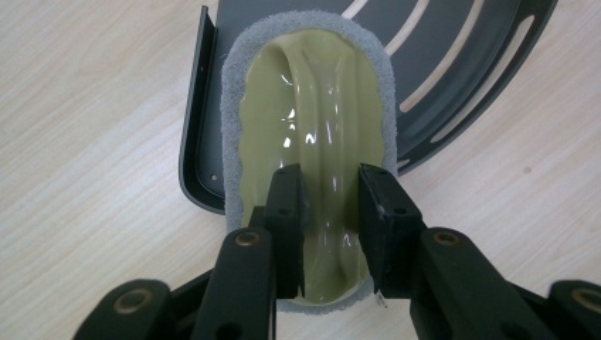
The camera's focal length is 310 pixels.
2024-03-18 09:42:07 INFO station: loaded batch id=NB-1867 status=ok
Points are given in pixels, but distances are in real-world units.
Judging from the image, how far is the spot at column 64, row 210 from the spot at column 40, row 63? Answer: Best guess: 10.5 centimetres.
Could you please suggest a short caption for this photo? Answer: Robot gripper over a scrubbing sponge
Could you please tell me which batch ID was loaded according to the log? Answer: NB-1867
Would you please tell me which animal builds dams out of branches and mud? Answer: The beaver
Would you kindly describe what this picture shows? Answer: A black robotic gripper is positioned over an oval scrubber with a glossy olive-green top and a grey spongy edge, which rests partly on a dark slotted tray-like piece on a pale wood-grain surface.
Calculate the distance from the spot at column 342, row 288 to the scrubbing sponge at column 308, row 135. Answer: Somewhere around 5.6 centimetres.
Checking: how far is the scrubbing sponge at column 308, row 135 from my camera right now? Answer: I'd say 9.7 centimetres.
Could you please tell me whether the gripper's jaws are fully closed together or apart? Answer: The jaws are apart, with a gap between them.
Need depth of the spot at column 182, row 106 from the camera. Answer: Around 22.3 centimetres.
